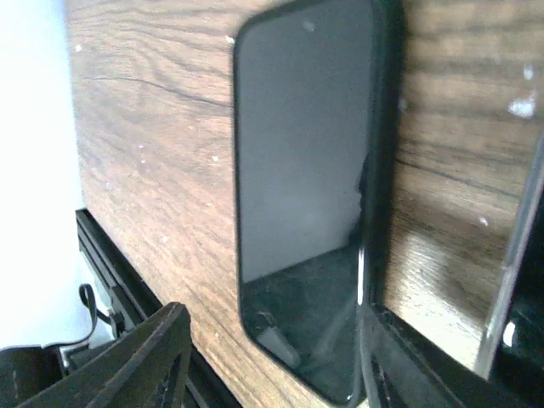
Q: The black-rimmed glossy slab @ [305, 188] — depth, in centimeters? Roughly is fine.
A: 12
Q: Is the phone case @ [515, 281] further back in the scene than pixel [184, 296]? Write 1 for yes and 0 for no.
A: 0
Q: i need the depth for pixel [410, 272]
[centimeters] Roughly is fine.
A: 11
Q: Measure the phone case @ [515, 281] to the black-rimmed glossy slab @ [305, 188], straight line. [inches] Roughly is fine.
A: 3
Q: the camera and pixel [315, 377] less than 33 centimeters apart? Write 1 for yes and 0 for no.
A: 1
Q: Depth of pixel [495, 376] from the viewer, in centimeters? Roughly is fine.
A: 9
